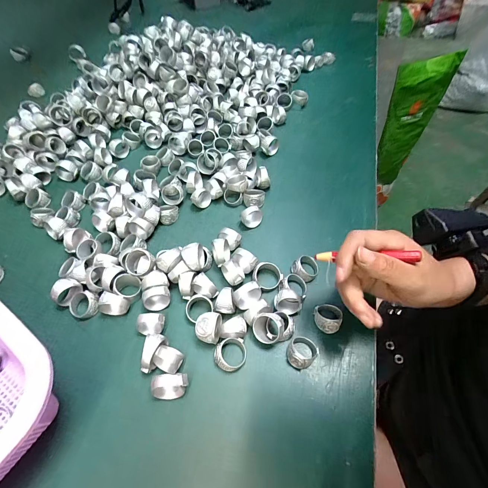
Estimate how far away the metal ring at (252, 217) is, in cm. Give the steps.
Edge pixels: (251, 206), (251, 229)
Physical span ≈ 2.6 cm
Span in pixels = 229 - 206 = 23 px
Focal length ≈ 280 px
Distance = focal length × physical span / span in pixels = 280 × 2.6 / 23 = 31.7 cm
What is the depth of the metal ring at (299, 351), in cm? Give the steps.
Edge pixels: (300, 336), (300, 370)
Physical span ≈ 3.0 cm
Span in pixels = 370 - 336 = 34 px
Distance = focal length × physical span / span in pixels = 280 × 3.0 / 34 = 24.7 cm
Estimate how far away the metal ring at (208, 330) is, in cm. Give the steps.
Edge pixels: (208, 311), (208, 344)
Physical span ≈ 2.9 cm
Span in pixels = 344 - 311 = 33 px
Distance = focal length × physical span / span in pixels = 280 × 2.9 / 33 = 24.6 cm
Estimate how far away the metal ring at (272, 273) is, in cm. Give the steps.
Edge pixels: (252, 276), (283, 276)
Physical span ≈ 3.1 cm
Span in pixels = 283 - 252 = 31 px
Distance = focal length × physical span / span in pixels = 280 × 3.1 / 31 = 28.0 cm
